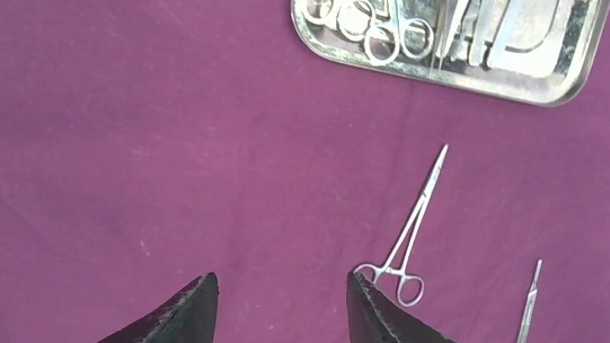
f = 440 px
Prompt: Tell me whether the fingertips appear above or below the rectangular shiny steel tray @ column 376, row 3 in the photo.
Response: below

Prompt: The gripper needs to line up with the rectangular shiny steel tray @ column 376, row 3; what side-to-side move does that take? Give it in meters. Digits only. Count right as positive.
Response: 0.058

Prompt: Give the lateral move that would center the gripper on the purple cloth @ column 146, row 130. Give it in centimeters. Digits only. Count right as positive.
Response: -10.0

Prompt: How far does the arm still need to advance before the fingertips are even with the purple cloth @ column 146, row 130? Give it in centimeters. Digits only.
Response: 15.6

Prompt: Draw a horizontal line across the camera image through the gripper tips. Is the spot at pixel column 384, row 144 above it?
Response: yes

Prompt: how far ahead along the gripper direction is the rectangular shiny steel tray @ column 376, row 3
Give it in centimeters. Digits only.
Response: 22.6

